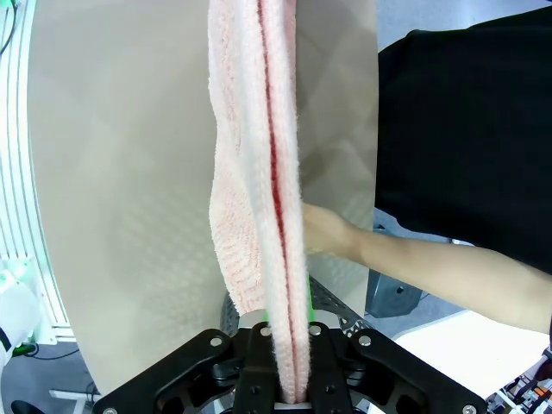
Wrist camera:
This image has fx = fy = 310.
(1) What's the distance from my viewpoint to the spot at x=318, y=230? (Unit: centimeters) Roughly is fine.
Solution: approximately 43 centimeters
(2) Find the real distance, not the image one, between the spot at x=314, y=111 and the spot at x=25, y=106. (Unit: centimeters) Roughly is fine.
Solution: approximately 60 centimeters
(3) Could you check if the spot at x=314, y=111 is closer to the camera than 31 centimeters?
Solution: no
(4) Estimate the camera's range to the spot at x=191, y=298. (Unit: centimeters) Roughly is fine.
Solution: approximately 53 centimeters
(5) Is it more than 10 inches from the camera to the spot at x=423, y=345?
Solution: yes
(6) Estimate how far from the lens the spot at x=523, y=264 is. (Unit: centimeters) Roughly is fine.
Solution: approximately 32 centimeters
